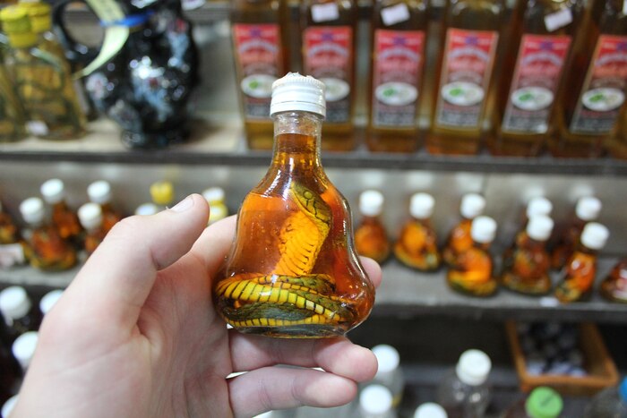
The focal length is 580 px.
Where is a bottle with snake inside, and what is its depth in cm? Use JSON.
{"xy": [295, 236], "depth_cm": 26.0}
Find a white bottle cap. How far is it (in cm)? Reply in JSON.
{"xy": [298, 95], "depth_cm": 25.0}
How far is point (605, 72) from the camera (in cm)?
36.6
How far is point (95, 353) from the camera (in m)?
0.232
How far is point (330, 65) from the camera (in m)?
0.379
